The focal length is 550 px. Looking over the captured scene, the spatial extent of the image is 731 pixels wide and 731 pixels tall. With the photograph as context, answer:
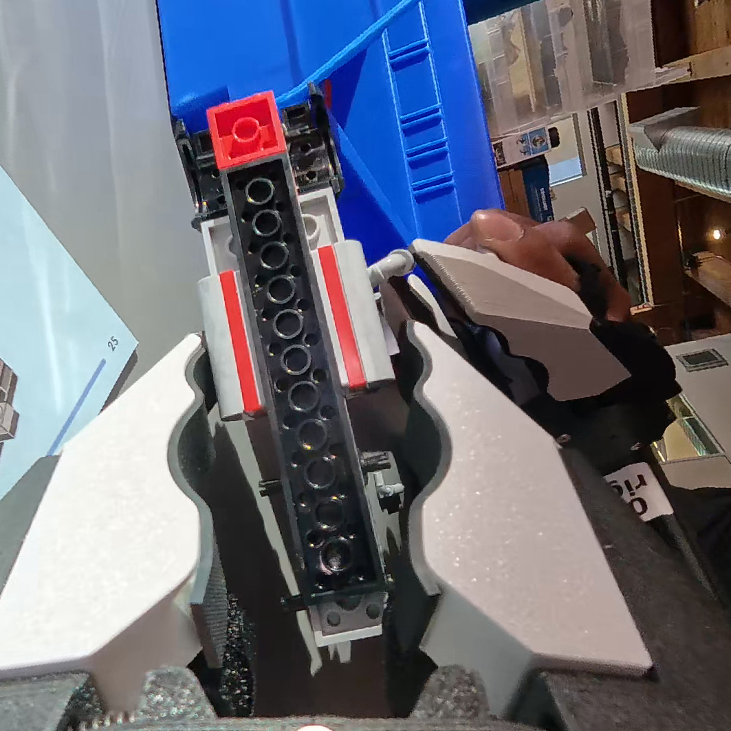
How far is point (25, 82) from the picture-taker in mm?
128

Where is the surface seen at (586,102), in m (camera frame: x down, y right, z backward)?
(-0.717, 0.595, -1.627)

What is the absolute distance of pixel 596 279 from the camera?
231 mm

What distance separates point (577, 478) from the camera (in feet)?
0.293

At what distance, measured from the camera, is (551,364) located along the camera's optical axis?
0.628ft

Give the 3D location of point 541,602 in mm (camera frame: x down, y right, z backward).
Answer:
(29, 21, -69)

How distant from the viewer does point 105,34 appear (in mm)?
164

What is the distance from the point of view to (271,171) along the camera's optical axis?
0.124 metres

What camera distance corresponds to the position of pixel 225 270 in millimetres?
128

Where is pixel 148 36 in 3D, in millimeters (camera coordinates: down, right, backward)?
(-112, -75, -188)

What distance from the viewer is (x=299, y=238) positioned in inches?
4.78

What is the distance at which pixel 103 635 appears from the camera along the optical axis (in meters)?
0.061
